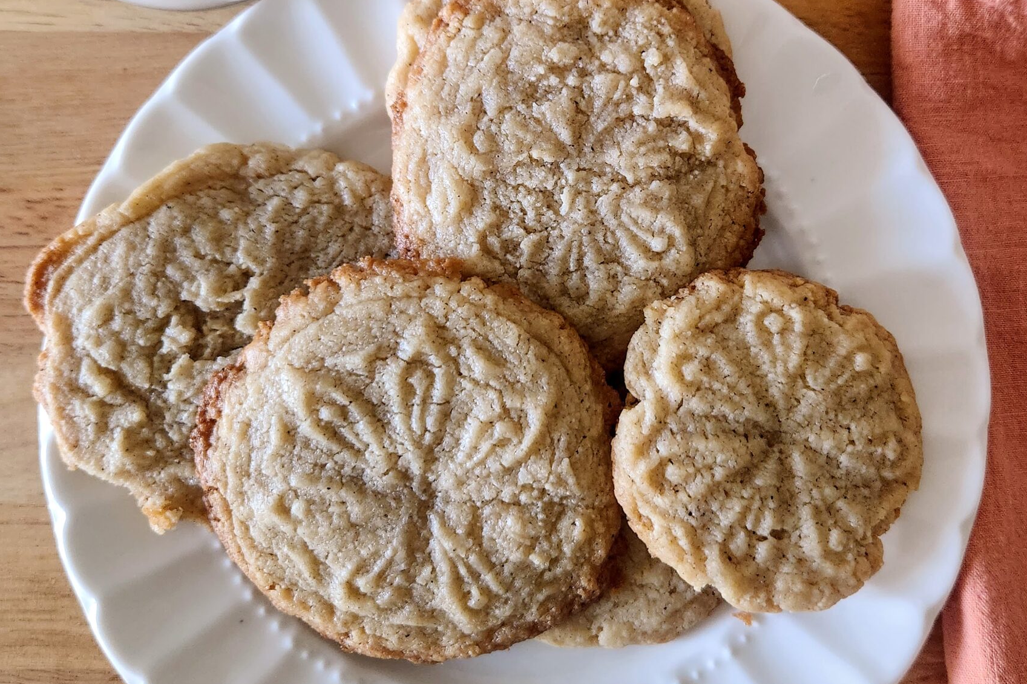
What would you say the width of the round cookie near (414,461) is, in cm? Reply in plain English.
The breadth of the round cookie near (414,461) is about 8 cm.
